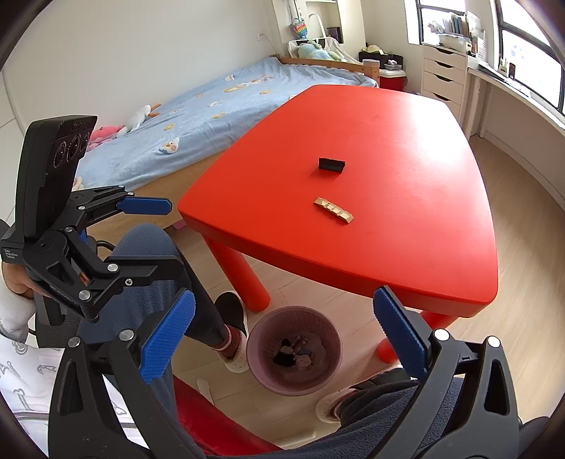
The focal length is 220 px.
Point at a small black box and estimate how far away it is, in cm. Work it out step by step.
Location: (331, 164)
Opposite edges: (318, 163), (344, 167)
Span in pixels = √((344 − 318)² + (167 − 163)²) = 26 px
Physical span ≈ 4.2 cm
Depth = focal length × physical span ÷ span in pixels = 220 × 4.2 ÷ 26 = 35.5 cm
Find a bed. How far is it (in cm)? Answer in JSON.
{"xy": [212, 106], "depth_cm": 98.9}
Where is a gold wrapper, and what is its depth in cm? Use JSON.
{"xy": [334, 210], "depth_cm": 27.8}
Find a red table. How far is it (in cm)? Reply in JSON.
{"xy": [417, 240], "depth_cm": 22.9}
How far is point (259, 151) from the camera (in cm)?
41.9
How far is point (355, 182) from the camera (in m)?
0.312
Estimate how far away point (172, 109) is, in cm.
121.8
